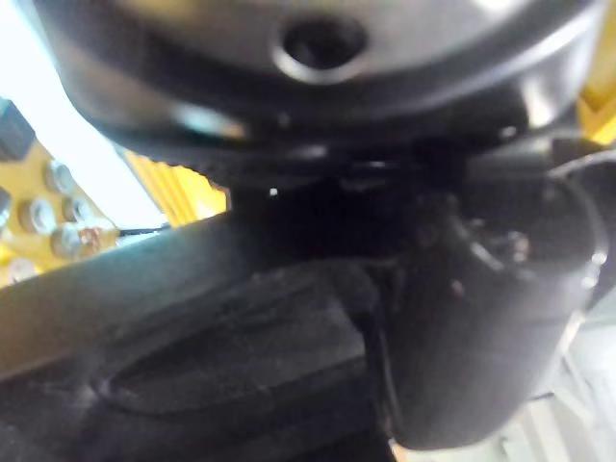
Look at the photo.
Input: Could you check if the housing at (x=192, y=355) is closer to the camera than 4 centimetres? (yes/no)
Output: no
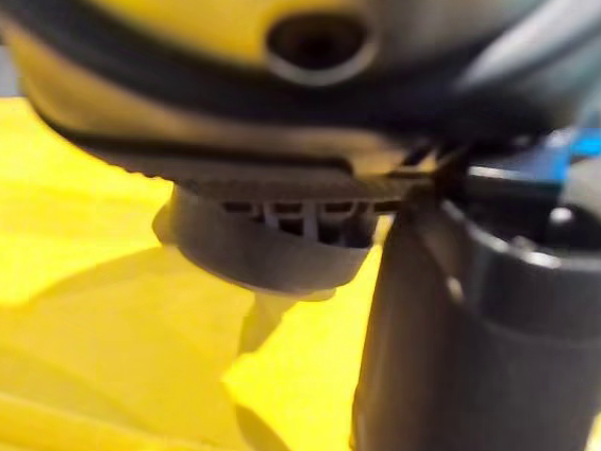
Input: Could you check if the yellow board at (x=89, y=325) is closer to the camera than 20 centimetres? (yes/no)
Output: yes
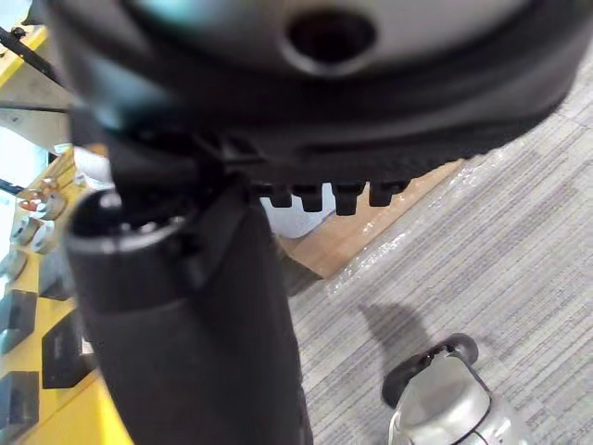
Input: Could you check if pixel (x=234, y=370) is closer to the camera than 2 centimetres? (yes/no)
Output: no
